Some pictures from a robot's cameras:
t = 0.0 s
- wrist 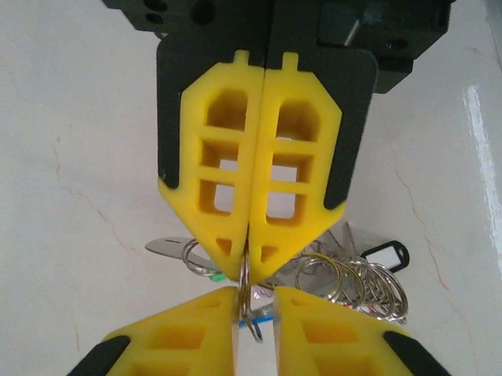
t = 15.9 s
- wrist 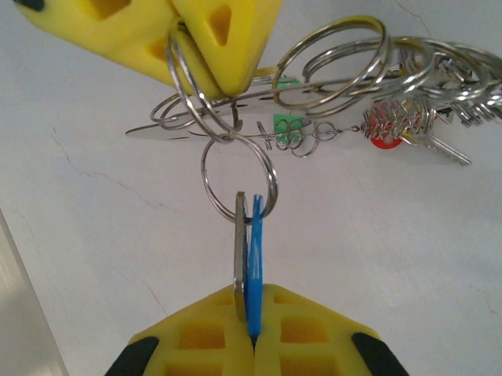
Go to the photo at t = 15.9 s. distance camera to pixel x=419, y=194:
8.0 inches.
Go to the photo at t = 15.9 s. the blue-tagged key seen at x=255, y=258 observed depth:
2.6 inches.
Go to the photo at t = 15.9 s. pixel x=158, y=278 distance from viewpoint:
13.8 inches.
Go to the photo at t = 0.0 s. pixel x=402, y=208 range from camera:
9.6 inches.
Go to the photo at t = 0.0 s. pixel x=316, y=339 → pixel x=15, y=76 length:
22.5 inches.
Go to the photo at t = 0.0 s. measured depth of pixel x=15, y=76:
18.0 inches.
